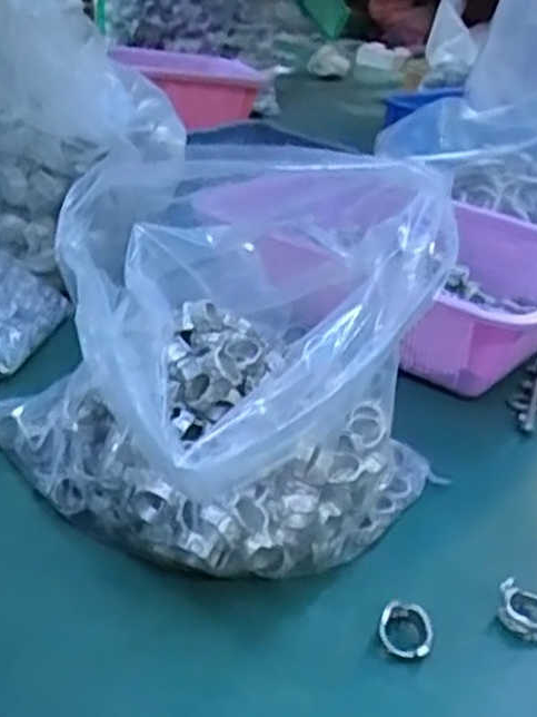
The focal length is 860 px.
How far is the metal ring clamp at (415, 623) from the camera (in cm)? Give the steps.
Edges: (405, 602), (405, 660)
True size ~ 2.7 cm
Size in the image = 660 - 602 = 58 px
Distance = focal length * true size / size in the image = 860 * 2.7 / 58 = 40.0 cm
